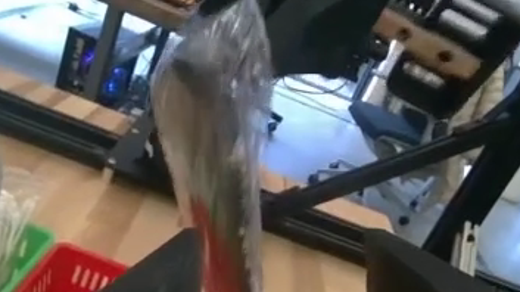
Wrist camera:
(1) Under 70 centimetres from my fingertips to the green tray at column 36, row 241? (Y/N)
Solution: Y
